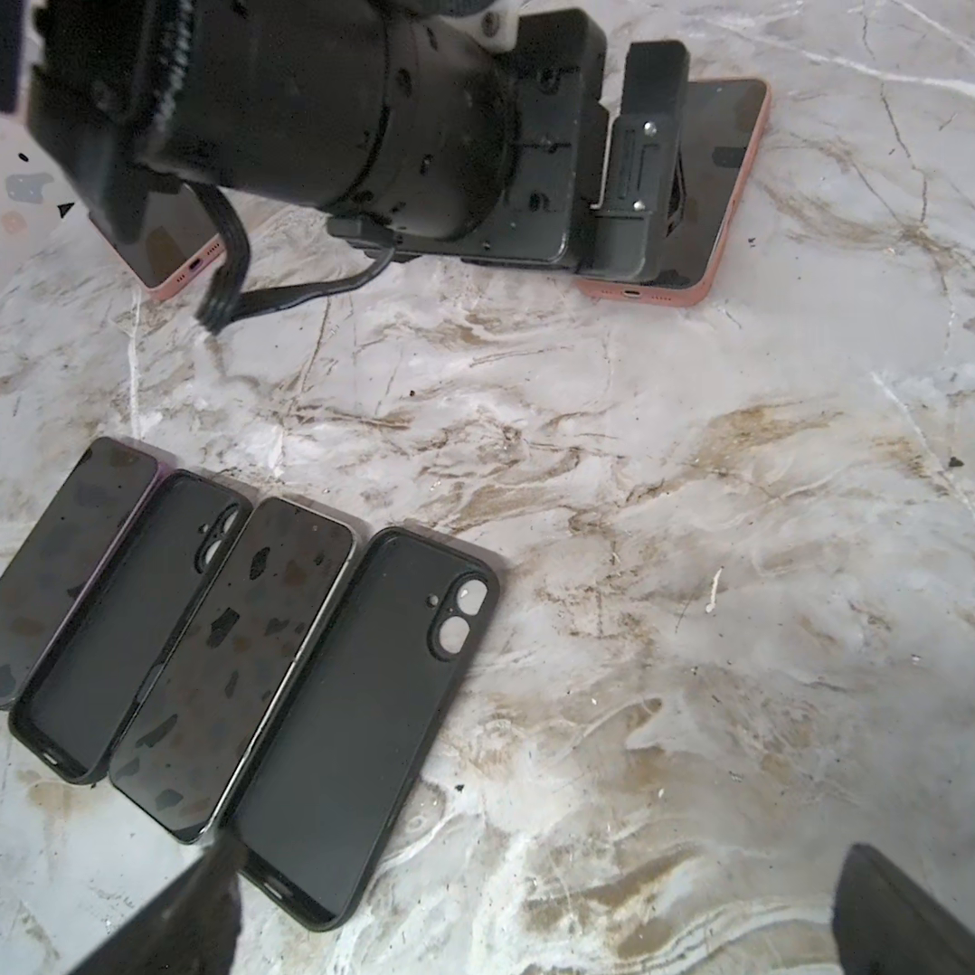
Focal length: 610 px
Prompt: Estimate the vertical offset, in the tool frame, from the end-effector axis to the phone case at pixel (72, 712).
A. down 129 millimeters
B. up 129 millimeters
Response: A

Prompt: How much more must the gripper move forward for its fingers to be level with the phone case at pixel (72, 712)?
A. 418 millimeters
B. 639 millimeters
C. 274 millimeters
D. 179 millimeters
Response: D

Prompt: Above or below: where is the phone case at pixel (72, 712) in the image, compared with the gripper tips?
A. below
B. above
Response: B

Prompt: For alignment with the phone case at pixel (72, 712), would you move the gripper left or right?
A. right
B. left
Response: B

